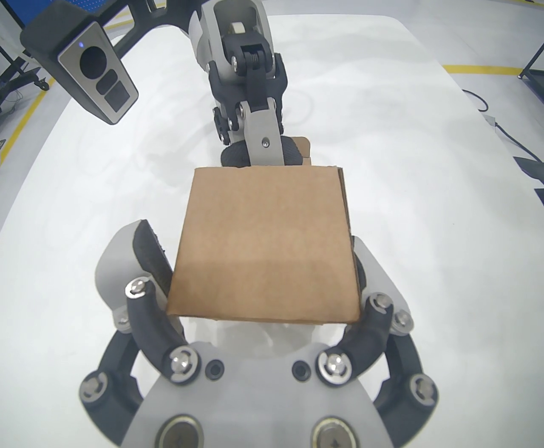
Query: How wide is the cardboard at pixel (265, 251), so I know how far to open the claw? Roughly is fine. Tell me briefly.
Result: Somewhere near 82mm.
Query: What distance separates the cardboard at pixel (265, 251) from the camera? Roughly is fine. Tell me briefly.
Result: Roughly 92mm from the viewpoint.
